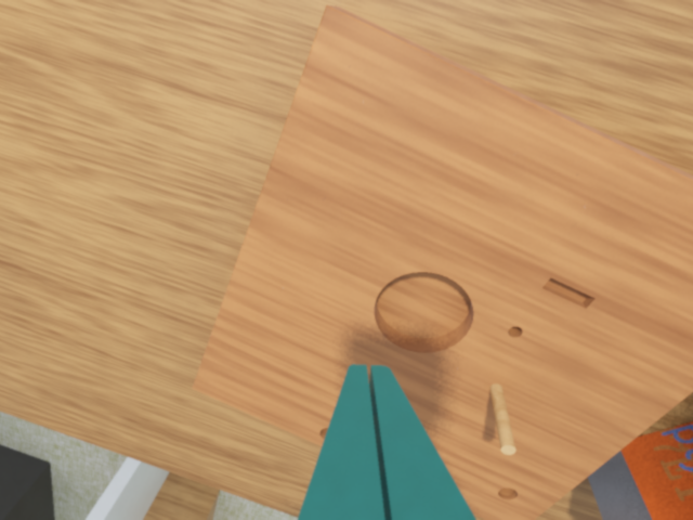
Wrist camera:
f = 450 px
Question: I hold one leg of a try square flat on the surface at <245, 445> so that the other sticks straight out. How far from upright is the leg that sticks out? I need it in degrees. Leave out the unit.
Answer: 0

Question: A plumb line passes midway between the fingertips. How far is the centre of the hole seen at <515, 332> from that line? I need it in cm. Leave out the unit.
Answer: 7

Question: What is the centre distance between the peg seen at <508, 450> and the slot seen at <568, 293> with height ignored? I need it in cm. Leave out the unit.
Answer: 6

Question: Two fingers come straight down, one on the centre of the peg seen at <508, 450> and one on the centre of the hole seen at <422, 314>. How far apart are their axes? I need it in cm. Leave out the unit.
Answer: 5

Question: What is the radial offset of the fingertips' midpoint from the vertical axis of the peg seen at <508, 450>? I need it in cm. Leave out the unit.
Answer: 10

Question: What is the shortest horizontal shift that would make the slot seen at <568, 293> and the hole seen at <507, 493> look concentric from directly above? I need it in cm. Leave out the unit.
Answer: 13

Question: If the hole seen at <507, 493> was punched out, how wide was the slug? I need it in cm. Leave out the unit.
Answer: 1

